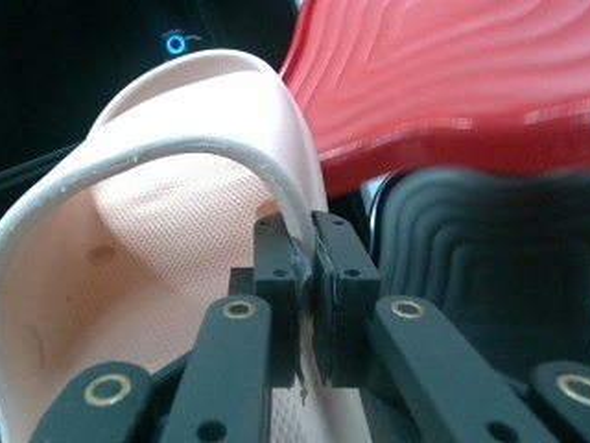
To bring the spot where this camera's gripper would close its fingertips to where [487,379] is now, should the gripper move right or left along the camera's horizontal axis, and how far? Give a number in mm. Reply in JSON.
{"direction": "right", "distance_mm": 26}

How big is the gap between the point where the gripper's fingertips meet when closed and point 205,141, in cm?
3.9

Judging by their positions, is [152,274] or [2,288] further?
[152,274]

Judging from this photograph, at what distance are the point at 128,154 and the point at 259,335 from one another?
55 mm

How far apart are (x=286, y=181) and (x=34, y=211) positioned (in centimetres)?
6.2

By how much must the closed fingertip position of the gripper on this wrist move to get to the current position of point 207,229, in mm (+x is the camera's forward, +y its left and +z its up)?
(78, 43, 2)

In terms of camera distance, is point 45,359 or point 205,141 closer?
point 205,141

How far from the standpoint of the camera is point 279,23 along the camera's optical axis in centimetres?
126.8

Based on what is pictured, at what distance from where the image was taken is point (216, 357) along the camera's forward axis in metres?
0.058

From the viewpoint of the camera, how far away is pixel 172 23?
4.099 ft

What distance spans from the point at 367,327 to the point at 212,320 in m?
0.029

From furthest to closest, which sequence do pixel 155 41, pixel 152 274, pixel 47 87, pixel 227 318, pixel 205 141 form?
pixel 155 41 > pixel 47 87 > pixel 152 274 > pixel 205 141 > pixel 227 318

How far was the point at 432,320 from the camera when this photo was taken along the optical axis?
0.230 feet

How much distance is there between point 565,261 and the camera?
33.7 centimetres

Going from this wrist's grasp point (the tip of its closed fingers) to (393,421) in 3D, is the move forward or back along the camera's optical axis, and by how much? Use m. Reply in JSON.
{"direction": "back", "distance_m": 0.044}

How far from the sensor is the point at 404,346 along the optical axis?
6.3cm

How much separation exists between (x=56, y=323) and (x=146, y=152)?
9.8 cm

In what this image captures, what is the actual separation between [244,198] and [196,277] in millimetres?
45

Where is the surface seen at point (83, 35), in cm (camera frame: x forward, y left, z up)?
(114.4, 63.0, 55.4)

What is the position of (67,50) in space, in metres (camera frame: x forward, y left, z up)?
(1.127, 0.672, 0.504)

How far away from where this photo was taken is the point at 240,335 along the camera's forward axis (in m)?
0.063

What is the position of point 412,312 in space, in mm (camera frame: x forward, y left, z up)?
(74, -21, -16)

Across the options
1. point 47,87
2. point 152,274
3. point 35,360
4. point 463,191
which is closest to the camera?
point 35,360

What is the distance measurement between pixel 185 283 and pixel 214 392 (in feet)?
0.449

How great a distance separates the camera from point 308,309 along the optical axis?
0.292 ft

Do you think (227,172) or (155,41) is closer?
(227,172)

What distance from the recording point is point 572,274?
333 mm
